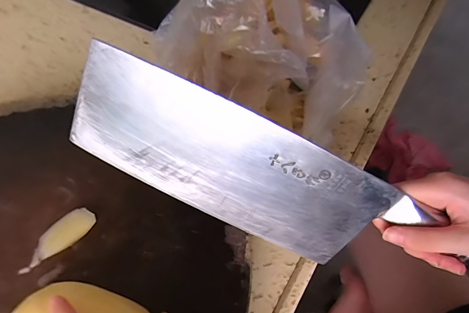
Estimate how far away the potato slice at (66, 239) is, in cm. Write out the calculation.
Edge pixels: (30, 264), (96, 217)
Actual size ≈ 6.3 cm
Apparent size = √((96 − 30)² + (264 − 217)²) = 81 px
Focal length ≈ 350 px
Depth = focal length × actual size / apparent size = 350 × 6.3 / 81 = 27.2 cm
